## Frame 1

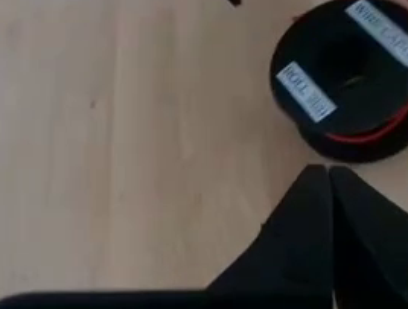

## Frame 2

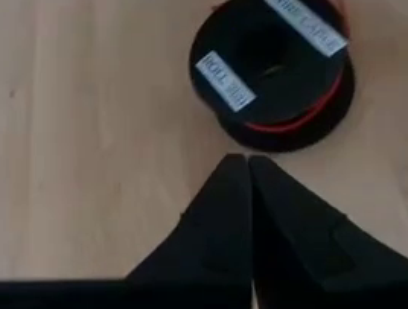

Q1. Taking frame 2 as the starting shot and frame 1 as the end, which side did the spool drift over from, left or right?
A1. left

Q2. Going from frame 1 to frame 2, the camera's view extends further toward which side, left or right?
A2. right

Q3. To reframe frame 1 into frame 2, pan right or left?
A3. right

